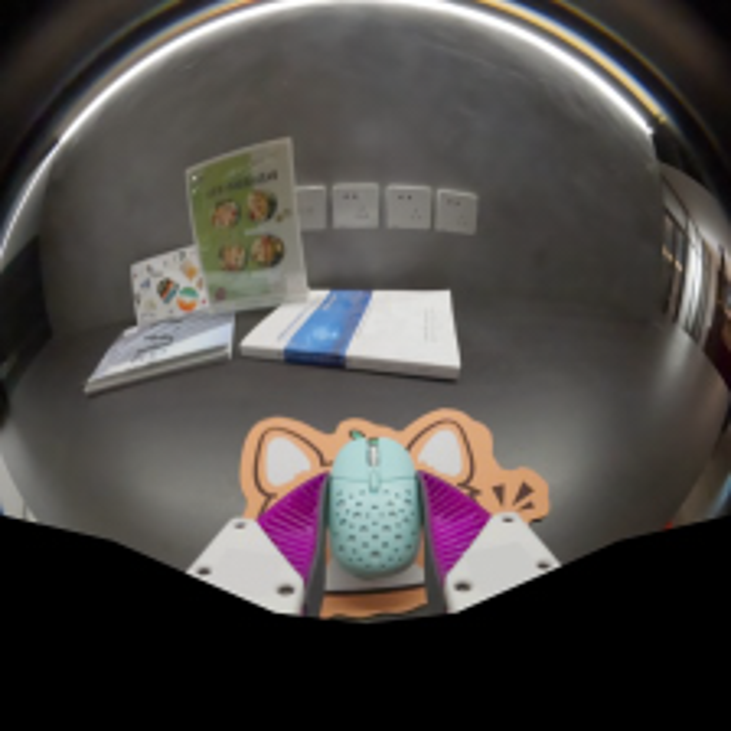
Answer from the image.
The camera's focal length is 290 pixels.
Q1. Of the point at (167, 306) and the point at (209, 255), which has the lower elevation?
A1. the point at (167, 306)

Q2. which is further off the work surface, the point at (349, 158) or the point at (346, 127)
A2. the point at (346, 127)

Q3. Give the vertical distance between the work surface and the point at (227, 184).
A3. 10.4 in

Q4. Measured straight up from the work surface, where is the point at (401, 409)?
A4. 0.0 in

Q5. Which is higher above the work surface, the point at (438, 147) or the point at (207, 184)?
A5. the point at (438, 147)

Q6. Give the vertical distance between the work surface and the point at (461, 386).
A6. 0.0 in

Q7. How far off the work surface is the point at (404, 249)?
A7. 3.9 in

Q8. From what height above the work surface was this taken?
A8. 8.1 in

